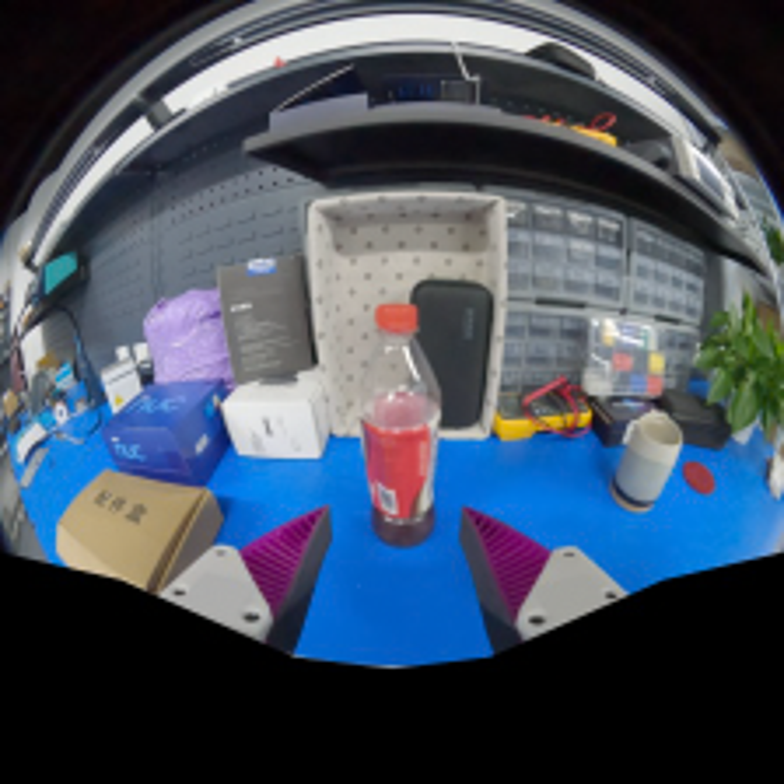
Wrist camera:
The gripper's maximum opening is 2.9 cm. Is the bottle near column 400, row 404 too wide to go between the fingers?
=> yes
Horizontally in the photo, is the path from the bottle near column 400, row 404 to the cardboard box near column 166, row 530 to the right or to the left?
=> left
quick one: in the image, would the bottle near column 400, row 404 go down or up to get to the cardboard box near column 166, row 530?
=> down
